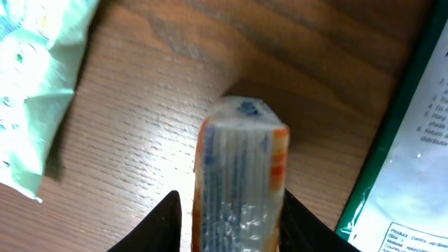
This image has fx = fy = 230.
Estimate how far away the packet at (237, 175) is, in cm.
7.0
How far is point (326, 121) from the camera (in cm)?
11.1
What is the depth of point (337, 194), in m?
0.119
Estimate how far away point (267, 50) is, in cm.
10.6
